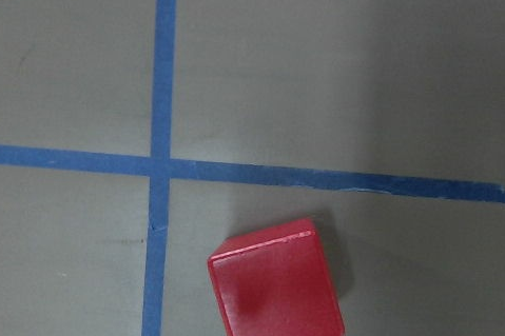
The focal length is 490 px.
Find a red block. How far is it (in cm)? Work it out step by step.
Pixel: (270, 276)
Edges: (219, 306), (329, 276)
Apparent size = sqrt((329 - 219)^2 + (306 - 276)^2) = 114 px
Actual size ≈ 4.8 cm
Depth = focal length * actual size / apparent size = 490 * 4.8 / 114 = 20.6 cm
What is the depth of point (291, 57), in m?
0.242
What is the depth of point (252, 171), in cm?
24.8
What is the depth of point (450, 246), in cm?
25.4
